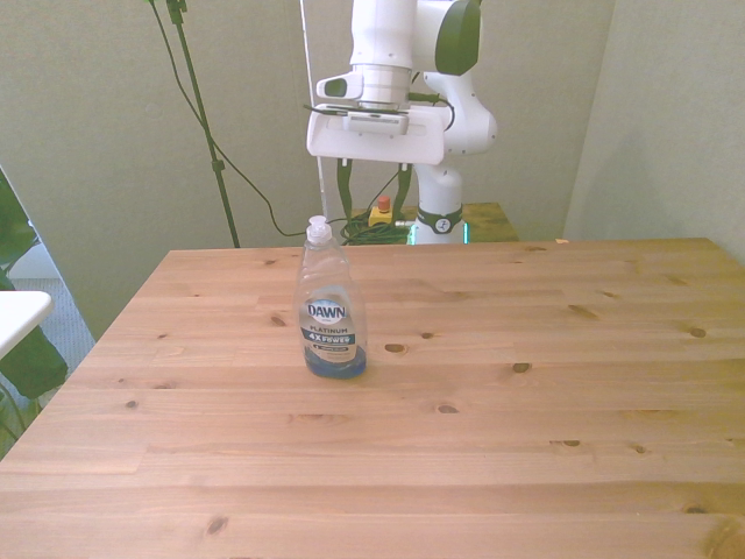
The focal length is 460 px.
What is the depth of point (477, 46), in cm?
64.5
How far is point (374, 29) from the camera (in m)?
0.572
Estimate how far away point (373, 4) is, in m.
0.562
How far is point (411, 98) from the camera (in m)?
0.632
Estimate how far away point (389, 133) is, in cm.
63.7
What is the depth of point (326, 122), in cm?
63.8
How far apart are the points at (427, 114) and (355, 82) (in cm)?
10.7
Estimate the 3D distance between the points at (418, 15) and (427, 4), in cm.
2.3
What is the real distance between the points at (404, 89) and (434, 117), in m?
0.056
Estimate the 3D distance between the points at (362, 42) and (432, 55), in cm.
11.8
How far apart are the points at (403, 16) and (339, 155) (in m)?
0.192
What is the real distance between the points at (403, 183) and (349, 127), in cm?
10.9
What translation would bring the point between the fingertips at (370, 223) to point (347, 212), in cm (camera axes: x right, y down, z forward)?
-3.5, -1.4, -1.5
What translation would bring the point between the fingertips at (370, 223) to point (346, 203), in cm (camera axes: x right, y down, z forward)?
-3.6, -2.7, -2.0
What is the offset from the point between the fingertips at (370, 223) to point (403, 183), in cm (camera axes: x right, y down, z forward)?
4.8, -5.4, -3.4
